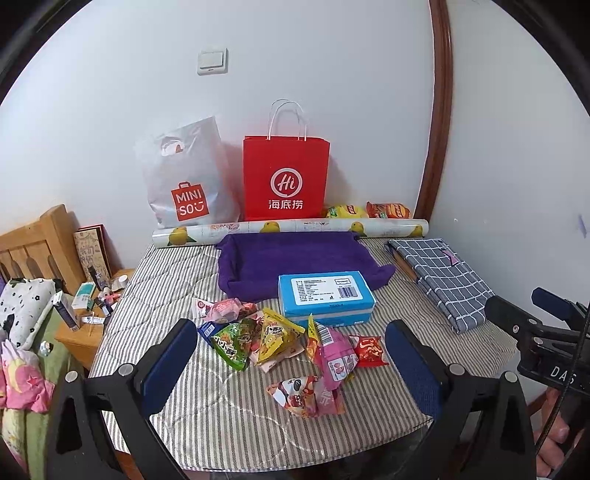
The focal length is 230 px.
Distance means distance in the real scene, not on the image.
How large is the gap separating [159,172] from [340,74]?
59.8 cm

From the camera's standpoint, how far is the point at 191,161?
0.470 meters

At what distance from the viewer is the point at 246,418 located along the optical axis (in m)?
0.236

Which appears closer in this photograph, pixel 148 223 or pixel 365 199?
pixel 148 223

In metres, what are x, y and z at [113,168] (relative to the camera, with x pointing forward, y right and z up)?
(0.539, -0.591, 0.293)

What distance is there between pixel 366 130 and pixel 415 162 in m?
0.249

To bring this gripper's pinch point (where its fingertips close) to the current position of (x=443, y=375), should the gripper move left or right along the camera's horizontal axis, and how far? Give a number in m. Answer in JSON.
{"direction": "right", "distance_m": 0.055}

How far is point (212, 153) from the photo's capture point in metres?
0.488

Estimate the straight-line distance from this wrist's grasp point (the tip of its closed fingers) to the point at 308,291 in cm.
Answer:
24.3

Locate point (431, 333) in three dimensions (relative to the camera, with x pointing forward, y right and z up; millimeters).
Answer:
(359, 273, -150)

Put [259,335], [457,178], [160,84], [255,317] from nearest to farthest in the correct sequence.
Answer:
1. [259,335]
2. [255,317]
3. [160,84]
4. [457,178]

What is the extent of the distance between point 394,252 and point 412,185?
38.6 cm

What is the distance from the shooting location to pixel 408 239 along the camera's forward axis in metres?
0.621

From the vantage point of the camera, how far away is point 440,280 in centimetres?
45.7

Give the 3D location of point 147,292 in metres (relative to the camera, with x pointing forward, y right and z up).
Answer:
(0.416, -0.310, -0.078)

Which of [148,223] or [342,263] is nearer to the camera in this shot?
[342,263]

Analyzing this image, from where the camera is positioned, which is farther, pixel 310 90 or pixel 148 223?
pixel 148 223

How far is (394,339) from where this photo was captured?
94mm

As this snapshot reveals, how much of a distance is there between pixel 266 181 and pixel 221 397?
503 millimetres

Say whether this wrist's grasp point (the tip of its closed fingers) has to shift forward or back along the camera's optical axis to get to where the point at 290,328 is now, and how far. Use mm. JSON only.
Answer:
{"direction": "forward", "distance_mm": 180}

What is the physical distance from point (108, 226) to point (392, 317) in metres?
0.945

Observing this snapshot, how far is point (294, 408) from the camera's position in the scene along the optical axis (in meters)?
0.221

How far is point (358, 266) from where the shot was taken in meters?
0.528

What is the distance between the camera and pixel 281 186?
1.931 ft

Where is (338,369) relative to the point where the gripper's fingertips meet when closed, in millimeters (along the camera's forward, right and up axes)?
(128, 61, -108)

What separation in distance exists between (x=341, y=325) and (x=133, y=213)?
29.14 inches

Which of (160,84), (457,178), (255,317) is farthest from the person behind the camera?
(457,178)
